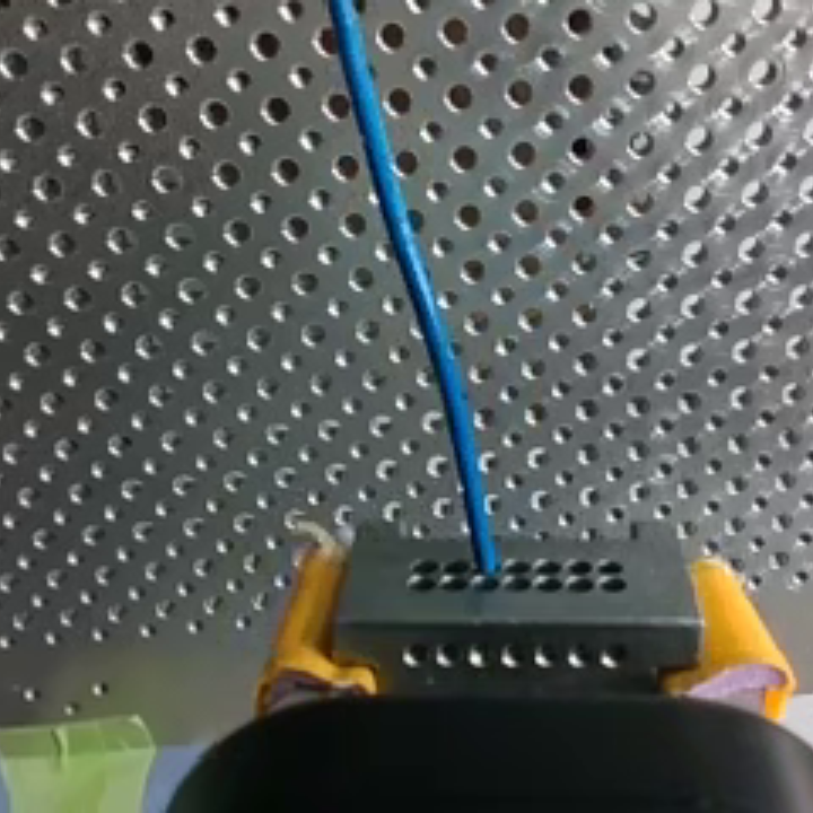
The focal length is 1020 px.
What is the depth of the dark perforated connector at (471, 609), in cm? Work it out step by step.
True size: about 4.0 cm
Endpoints: (337, 609), (696, 609)
Apparent size = 696 - 337 = 359 px
Depth = focal length * true size / apparent size = 1020 * 4.0 / 359 = 11.4 cm
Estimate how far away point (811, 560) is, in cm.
43.5
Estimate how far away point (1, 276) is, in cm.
35.8
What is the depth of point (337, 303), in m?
0.37
